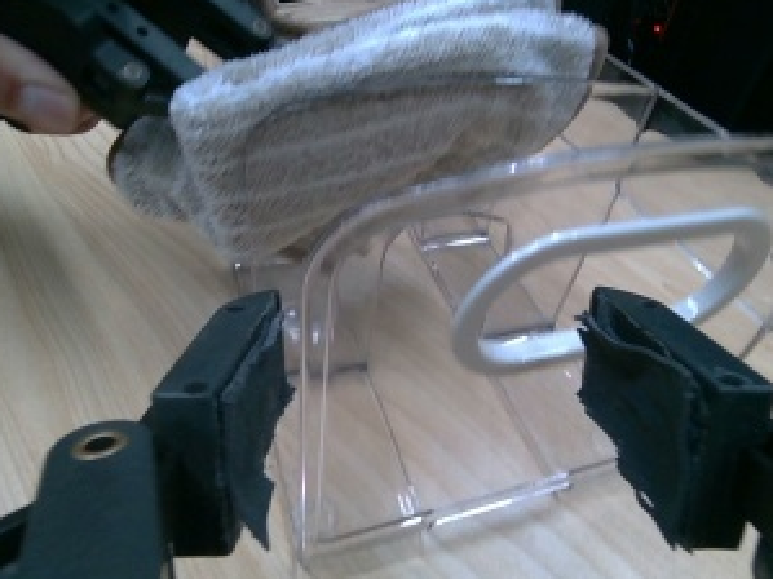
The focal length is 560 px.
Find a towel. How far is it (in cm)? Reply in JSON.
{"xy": [425, 91], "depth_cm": 16.5}
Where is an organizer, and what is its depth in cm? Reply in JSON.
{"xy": [438, 432], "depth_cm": 22.9}
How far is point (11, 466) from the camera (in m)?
0.199
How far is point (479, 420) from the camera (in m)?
0.236
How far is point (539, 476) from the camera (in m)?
0.218
